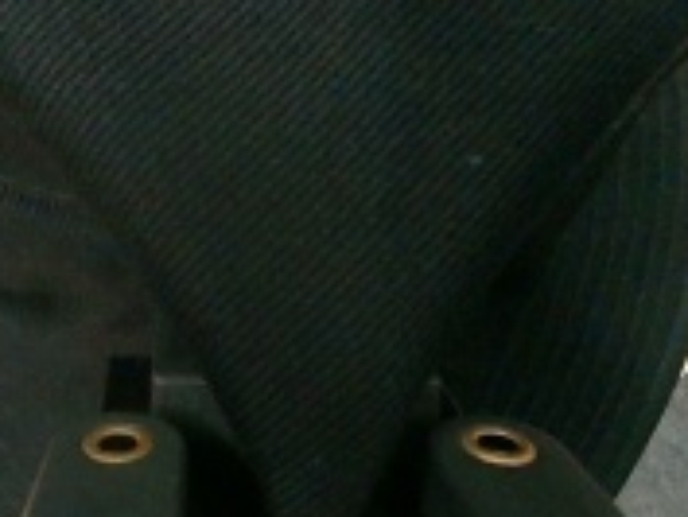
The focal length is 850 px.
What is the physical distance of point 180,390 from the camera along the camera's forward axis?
3.32 inches

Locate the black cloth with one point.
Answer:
(285,161)

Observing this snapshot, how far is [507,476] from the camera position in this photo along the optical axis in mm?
76

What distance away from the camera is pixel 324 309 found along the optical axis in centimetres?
8.1

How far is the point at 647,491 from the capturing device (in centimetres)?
111.0

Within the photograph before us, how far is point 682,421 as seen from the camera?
1135 mm

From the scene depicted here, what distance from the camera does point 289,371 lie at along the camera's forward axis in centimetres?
8.1

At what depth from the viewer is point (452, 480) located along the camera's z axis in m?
0.076

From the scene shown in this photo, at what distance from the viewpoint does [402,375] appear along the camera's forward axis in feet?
0.271
